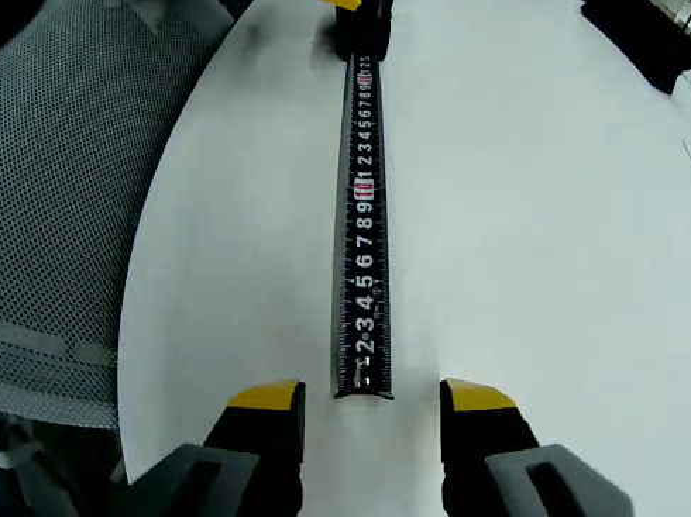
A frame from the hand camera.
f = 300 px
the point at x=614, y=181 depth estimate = 0.16 metres.
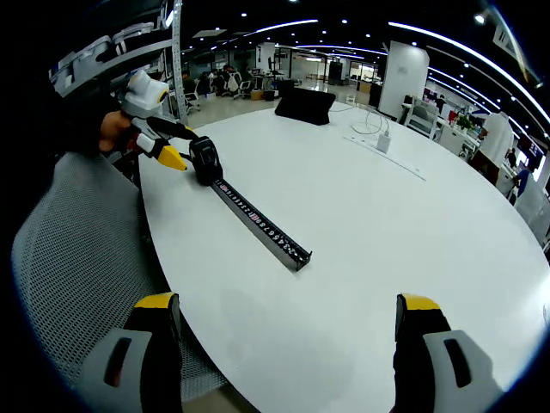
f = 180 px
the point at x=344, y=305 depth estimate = 0.19 metres.
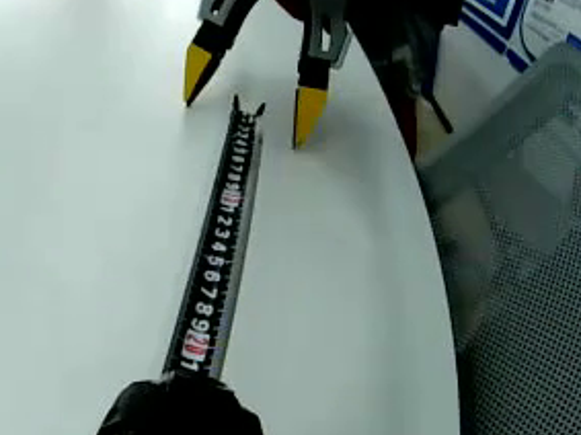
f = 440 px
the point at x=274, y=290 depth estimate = 0.23 metres.
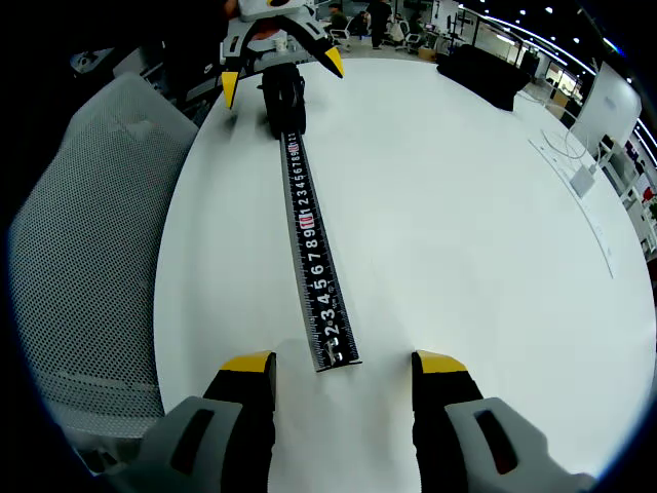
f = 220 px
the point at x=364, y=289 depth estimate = 0.14 metres.
